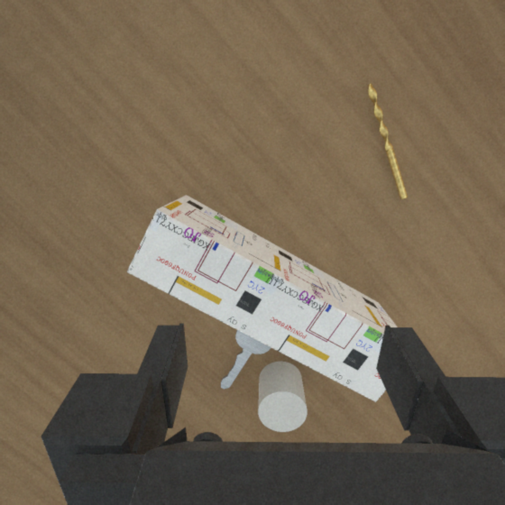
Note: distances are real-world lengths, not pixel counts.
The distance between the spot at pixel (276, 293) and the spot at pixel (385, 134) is 10.0 centimetres.
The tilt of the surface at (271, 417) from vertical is 90°.
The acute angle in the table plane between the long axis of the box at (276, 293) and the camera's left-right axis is 29°.
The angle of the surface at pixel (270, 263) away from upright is 0°.
